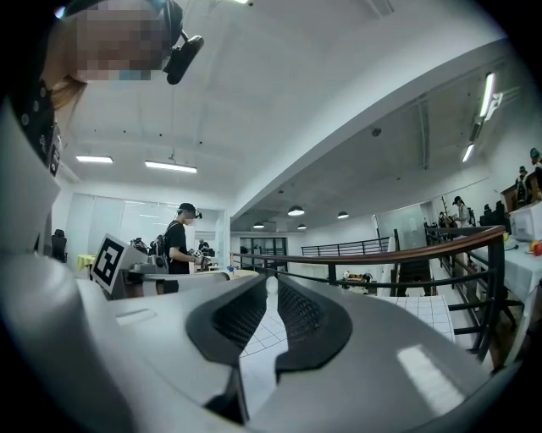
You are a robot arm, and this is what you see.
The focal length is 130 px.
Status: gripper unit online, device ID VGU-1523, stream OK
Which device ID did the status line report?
The device ID is VGU-1523.
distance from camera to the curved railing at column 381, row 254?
0.68 meters.
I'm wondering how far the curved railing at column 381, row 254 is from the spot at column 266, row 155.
2.06 meters.
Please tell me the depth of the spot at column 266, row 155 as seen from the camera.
2.06 meters.
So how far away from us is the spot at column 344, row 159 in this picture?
2.67 meters.
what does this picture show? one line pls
A gripper's-eye view of a white indoor workspace with people, a curved railing and ceiling lights.
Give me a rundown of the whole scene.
A fisheye wrist view looks past a pale gripper with dark ribbed jaws into a bright white room. A person with a blurred face leans in at the upper left, and another in dark clothes and a cap stands further back. A curved railing runs along the right side, with cluttered tables and more figures beyond it.
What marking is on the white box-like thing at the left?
It has a black and white square fiducial-style marker.
